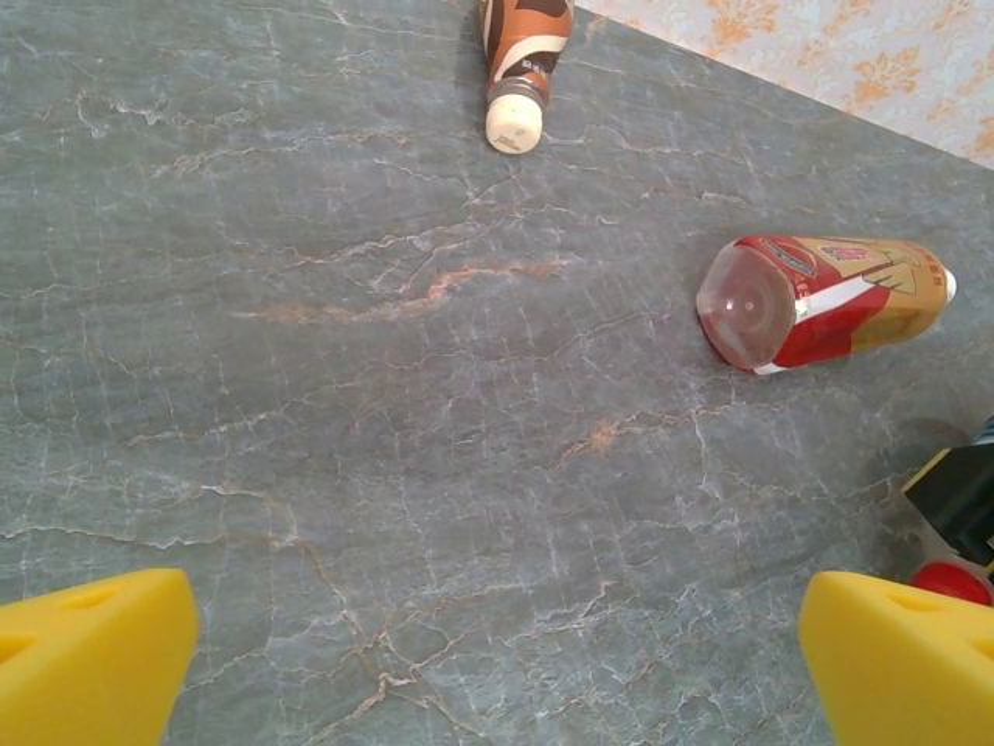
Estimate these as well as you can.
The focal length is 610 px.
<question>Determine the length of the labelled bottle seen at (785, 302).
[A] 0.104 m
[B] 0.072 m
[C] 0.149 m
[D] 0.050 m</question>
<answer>[C]</answer>
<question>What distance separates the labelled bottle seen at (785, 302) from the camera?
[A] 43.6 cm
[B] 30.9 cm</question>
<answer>[B]</answer>
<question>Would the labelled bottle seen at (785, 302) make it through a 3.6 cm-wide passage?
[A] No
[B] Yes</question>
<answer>[A]</answer>
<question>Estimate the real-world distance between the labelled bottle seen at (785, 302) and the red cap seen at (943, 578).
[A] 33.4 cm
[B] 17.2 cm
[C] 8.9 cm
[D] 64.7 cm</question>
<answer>[B]</answer>
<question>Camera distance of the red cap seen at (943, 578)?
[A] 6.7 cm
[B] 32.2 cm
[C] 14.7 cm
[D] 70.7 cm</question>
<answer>[B]</answer>
